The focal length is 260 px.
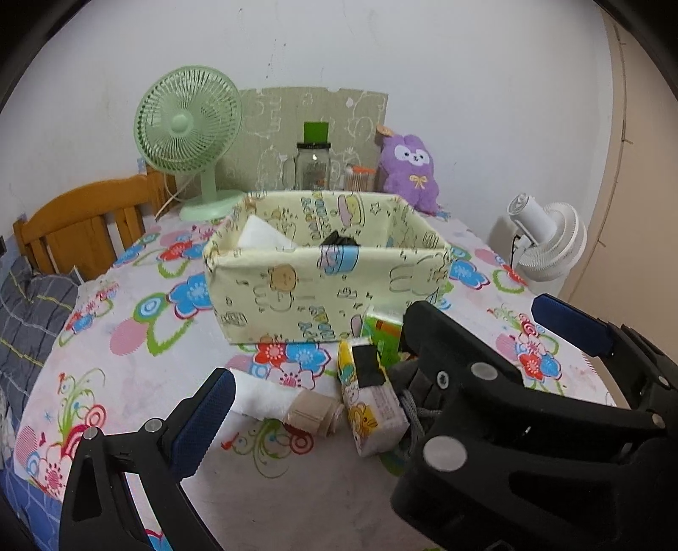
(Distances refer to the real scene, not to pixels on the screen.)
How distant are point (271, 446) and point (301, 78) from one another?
0.695 m

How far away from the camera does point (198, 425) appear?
7.2cm

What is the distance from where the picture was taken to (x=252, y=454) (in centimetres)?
15.0

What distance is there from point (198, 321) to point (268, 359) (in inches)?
3.80

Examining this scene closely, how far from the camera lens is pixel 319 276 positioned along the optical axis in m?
0.184

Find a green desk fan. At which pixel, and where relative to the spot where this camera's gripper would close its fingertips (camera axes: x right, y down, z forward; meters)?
[189, 132], offset (-0.258, -0.313, 0.190)

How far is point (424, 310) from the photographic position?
8.8 cm

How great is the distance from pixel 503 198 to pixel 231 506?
3.213 feet

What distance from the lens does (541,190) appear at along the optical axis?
2.297 feet

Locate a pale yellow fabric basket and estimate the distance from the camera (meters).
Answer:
[322,288], 0.192 meters

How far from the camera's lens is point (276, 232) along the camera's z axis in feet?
0.898

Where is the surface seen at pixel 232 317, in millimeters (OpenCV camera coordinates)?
(-88, 17, 198)

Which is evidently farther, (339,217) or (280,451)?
(339,217)

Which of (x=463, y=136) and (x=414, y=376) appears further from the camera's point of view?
(x=463, y=136)

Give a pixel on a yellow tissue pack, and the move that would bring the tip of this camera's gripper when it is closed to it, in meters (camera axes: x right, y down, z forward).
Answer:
[371, 407], offset (0.017, 0.028, 0.006)

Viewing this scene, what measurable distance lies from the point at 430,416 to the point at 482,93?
0.820 metres

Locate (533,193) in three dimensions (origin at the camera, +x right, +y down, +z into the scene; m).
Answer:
(0.698, -0.375, 0.705)

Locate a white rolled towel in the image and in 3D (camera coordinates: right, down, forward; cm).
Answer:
(263, 401), at (-5.5, 7.4, 16.9)

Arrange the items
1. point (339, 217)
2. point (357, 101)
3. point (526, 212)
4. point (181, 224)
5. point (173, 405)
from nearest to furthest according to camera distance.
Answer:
1. point (173, 405)
2. point (339, 217)
3. point (181, 224)
4. point (357, 101)
5. point (526, 212)

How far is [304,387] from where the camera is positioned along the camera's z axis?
0.200 metres

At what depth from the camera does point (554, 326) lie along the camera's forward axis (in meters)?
0.112
